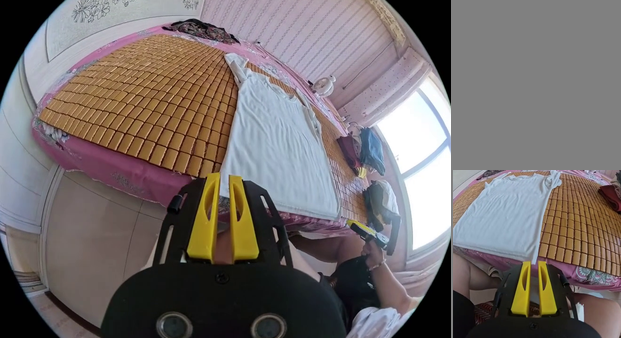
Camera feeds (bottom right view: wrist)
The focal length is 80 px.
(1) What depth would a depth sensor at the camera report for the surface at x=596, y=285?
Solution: 28 cm
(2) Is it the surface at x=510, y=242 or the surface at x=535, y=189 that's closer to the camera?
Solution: the surface at x=510, y=242
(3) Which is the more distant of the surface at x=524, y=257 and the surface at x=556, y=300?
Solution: the surface at x=524, y=257
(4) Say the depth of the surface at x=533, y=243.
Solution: 24 cm
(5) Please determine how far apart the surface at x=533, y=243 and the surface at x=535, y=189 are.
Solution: 37 cm
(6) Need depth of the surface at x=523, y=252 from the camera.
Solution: 23 cm
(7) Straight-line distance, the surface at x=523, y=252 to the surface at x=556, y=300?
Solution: 19 cm
